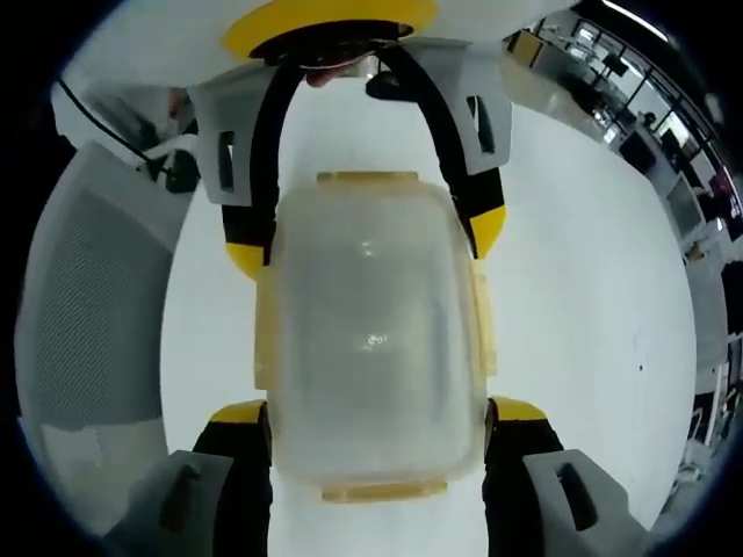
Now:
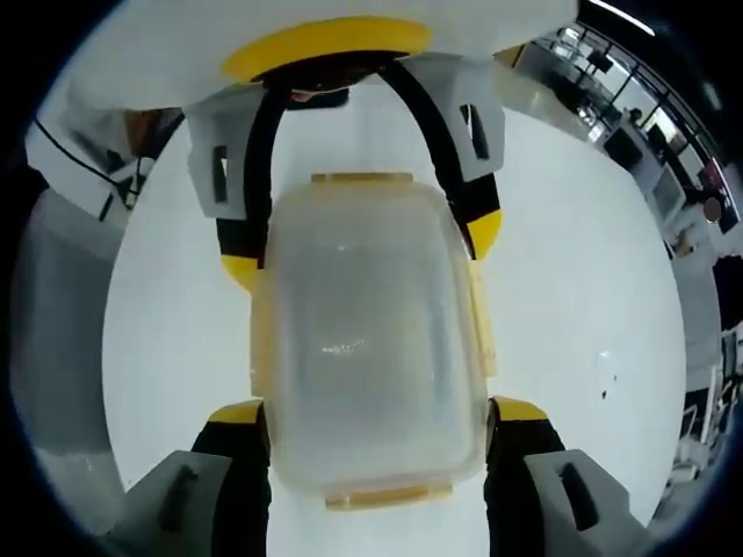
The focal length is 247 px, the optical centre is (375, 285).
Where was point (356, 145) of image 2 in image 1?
hidden
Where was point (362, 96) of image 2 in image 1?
hidden
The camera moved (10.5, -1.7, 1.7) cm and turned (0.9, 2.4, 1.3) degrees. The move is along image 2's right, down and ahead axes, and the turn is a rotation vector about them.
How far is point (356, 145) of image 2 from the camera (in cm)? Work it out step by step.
Match in image 1: hidden, so can't triangulate
Depth ~ 24.5 cm
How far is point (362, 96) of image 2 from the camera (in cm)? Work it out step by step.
Match in image 1: hidden, so can't triangulate
Depth ~ 28.7 cm
